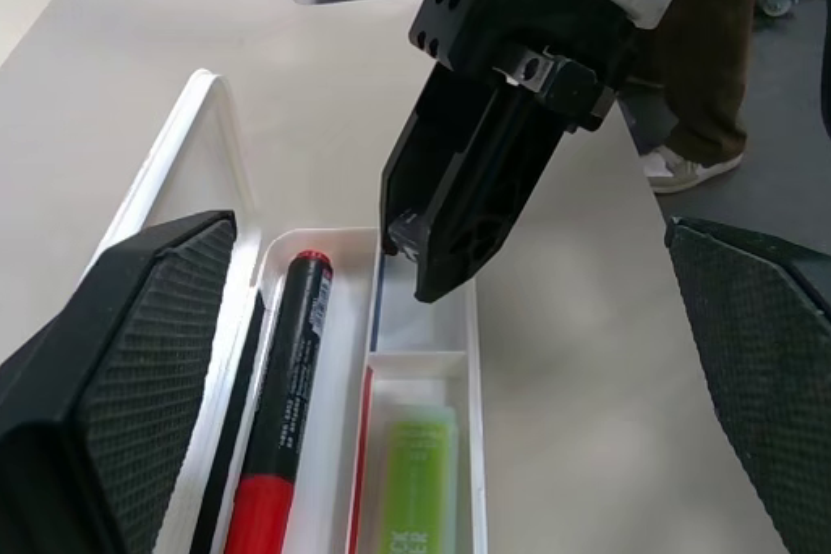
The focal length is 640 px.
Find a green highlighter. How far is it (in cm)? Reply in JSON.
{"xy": [418, 512], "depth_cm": 20.2}
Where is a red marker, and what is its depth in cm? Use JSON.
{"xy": [256, 524], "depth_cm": 19.8}
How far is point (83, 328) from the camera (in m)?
0.064
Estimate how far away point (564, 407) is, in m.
0.231
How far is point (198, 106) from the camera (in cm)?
20.7
